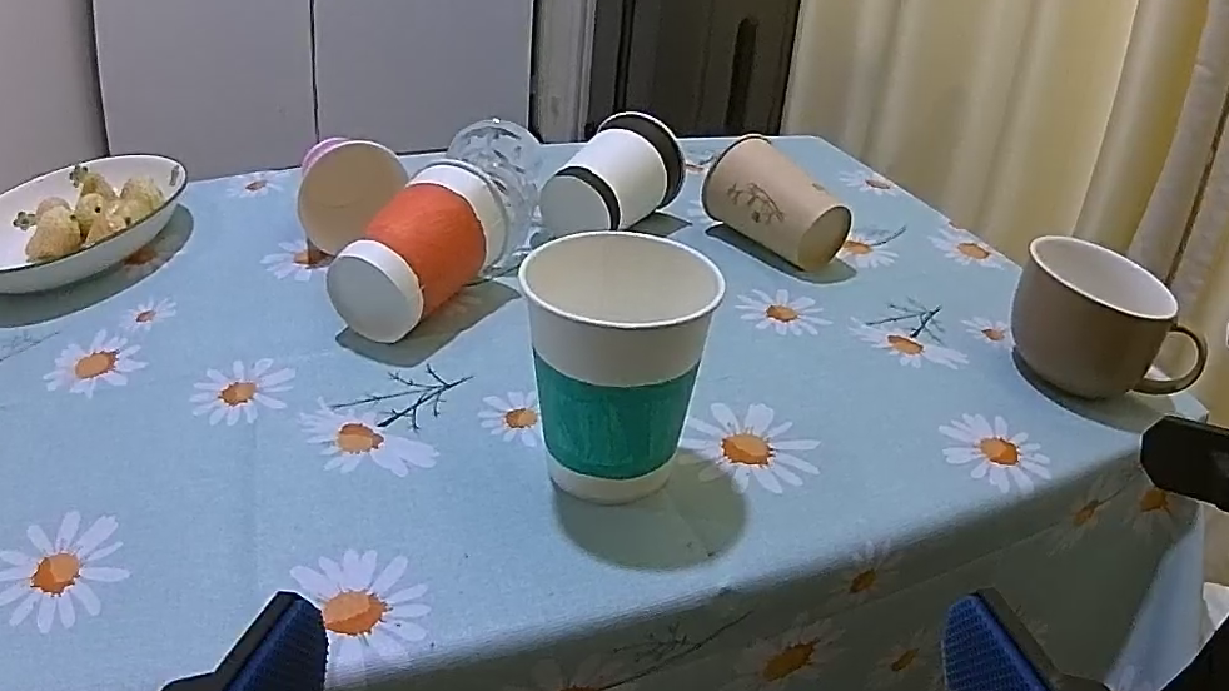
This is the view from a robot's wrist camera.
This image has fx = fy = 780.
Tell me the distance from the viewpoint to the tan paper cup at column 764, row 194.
around 493 millimetres
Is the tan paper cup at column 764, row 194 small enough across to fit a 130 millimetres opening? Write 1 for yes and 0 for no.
1
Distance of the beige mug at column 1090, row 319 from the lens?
around 370 millimetres
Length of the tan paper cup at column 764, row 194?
around 103 millimetres
